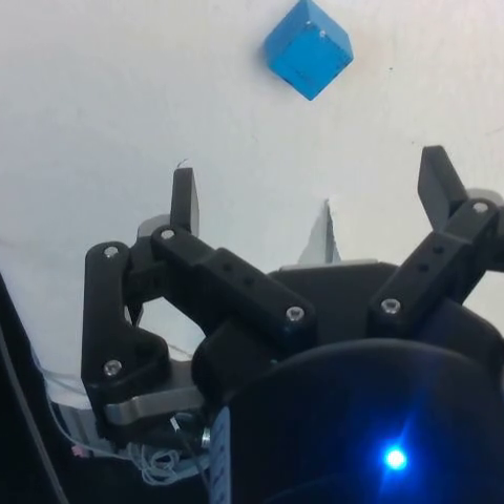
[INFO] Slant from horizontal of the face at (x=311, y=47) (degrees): 2
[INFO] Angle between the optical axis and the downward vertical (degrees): 43
